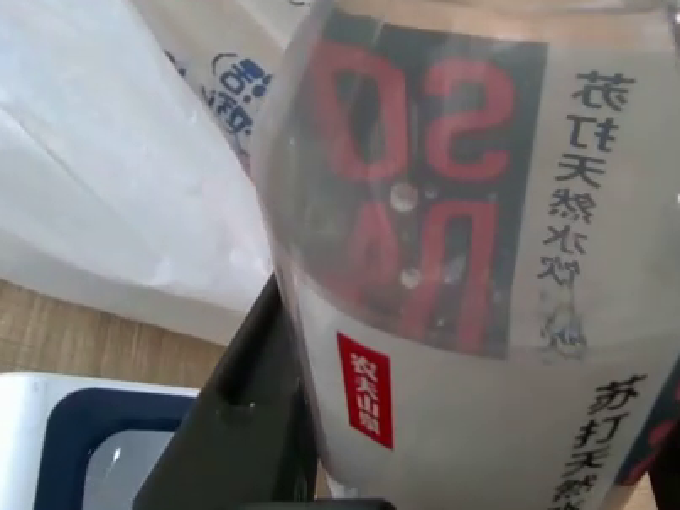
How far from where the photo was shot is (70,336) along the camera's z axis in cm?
22.3

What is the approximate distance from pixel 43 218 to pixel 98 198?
0.02 metres

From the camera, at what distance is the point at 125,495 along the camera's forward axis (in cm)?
16.2

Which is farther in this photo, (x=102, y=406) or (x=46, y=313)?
(x=46, y=313)

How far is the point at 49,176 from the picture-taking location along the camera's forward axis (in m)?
0.17

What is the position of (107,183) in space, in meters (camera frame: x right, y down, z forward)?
(-0.066, -0.020, 0.170)

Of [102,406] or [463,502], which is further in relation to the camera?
[102,406]

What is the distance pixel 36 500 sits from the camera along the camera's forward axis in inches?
5.70

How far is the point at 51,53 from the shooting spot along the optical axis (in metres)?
0.16

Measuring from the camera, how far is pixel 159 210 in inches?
7.01

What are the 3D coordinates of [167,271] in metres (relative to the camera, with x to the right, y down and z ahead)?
(-0.054, 0.005, 0.186)

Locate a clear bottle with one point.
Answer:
(520, 213)

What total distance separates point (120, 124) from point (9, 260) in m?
0.06

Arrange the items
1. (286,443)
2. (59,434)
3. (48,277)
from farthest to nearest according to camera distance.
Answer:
(48,277), (59,434), (286,443)

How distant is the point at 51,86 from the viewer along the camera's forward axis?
0.526 ft

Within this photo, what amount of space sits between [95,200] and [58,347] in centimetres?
7.8

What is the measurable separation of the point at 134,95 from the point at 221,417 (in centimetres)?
12.3

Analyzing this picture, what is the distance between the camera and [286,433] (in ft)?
0.25
